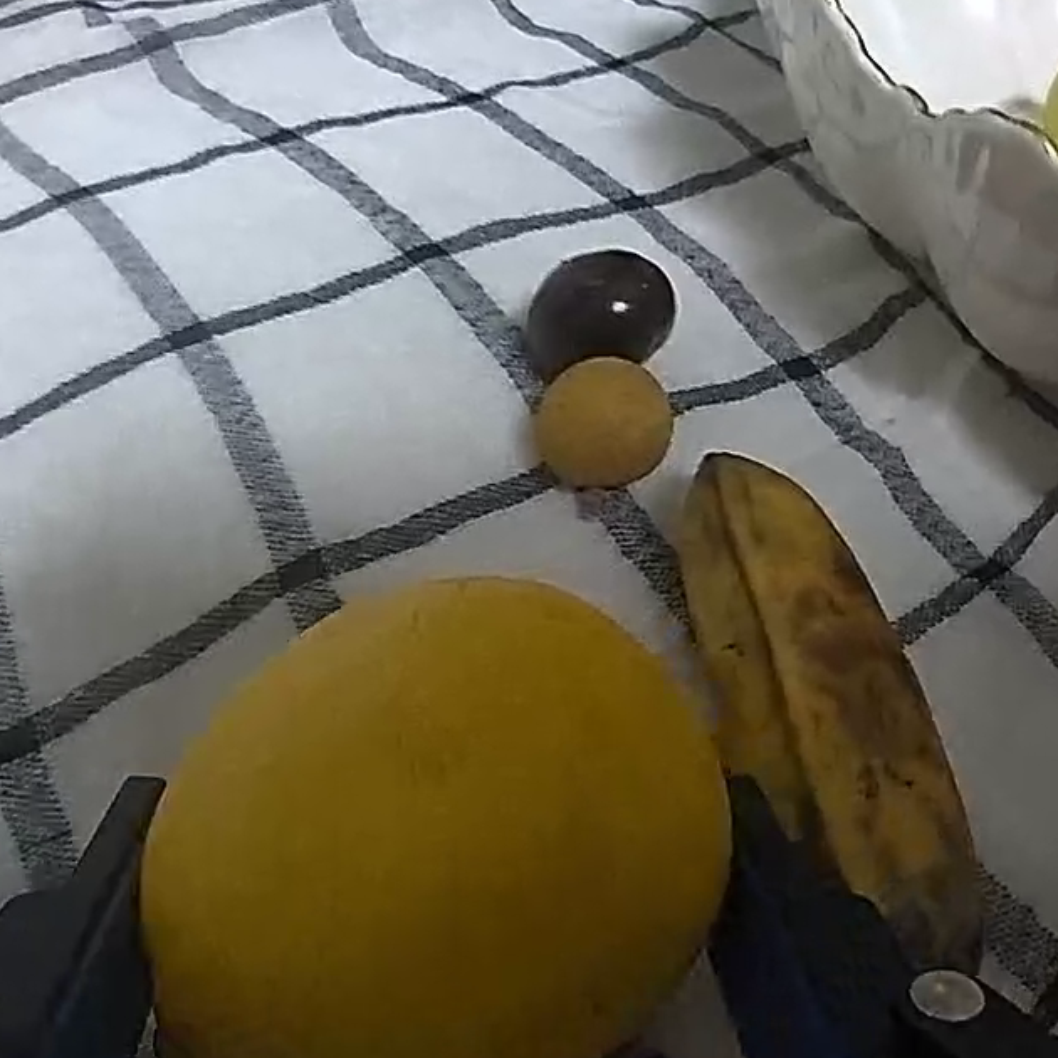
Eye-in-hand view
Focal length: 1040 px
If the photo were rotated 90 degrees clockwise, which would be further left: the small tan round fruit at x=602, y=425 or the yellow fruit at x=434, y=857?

the yellow fruit

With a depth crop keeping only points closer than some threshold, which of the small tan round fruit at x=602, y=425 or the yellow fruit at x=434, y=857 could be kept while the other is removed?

the yellow fruit

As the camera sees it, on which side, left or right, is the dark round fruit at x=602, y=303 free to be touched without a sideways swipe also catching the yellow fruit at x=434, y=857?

right

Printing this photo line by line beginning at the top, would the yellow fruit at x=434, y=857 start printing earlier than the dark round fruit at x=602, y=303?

no

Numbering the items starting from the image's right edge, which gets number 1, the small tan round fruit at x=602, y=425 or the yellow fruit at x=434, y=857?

the small tan round fruit

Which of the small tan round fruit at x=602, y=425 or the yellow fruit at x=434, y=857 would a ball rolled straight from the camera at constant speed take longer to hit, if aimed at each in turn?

the small tan round fruit

